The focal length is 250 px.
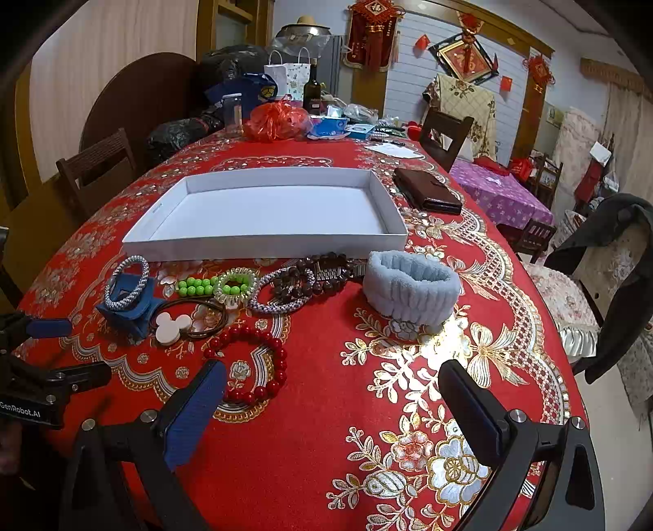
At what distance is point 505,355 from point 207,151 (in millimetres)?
845

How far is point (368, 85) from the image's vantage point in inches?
79.11

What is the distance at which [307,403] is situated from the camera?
15.8cm

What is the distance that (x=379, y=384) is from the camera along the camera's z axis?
16.9cm

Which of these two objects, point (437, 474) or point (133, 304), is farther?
point (133, 304)

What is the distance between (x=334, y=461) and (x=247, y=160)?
1.987 ft

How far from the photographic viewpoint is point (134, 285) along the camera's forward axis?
0.607 ft

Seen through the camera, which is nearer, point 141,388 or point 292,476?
point 292,476

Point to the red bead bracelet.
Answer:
(253, 363)

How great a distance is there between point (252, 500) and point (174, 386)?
10.0cm

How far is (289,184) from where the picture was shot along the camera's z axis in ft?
1.311

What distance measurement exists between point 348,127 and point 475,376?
89.5 centimetres

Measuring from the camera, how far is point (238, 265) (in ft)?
0.830

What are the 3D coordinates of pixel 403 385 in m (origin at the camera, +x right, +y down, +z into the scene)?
(0.055, 0.070, 0.168)

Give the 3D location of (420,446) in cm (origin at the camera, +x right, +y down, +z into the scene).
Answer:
(6.1, 10.4, 13.5)

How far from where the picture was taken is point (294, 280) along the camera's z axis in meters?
0.234

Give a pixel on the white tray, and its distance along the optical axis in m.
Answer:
(265, 245), 0.245 m

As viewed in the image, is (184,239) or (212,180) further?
(212,180)

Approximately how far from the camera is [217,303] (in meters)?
0.215
